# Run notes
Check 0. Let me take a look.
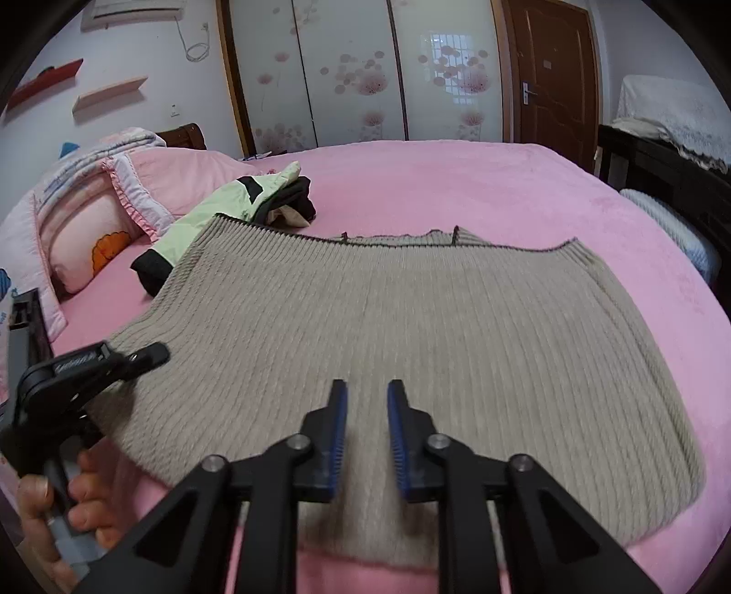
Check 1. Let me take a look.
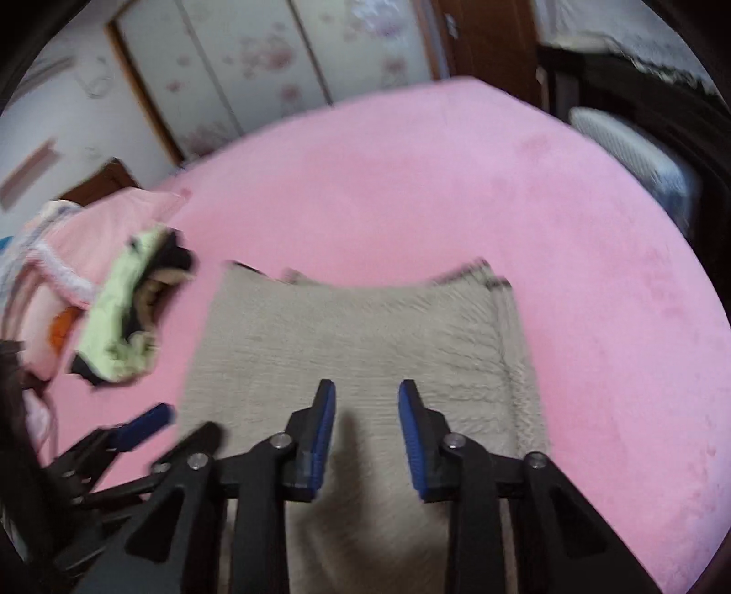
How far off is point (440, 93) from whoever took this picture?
0.712m
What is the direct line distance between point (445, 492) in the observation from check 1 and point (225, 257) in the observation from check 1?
0.431m
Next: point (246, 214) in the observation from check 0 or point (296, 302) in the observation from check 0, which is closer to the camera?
point (296, 302) in the observation from check 0
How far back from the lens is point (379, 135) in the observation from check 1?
0.534m
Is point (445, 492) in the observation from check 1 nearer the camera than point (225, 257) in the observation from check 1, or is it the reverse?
point (445, 492) in the observation from check 1
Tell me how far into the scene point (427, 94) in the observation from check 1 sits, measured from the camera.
0.733m
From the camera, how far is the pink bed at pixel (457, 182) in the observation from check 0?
0.548m
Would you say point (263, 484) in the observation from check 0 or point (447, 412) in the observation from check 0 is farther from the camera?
point (447, 412) in the observation from check 0
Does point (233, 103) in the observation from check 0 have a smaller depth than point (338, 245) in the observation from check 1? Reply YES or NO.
NO
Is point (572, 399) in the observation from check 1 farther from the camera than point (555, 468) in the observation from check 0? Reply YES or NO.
YES
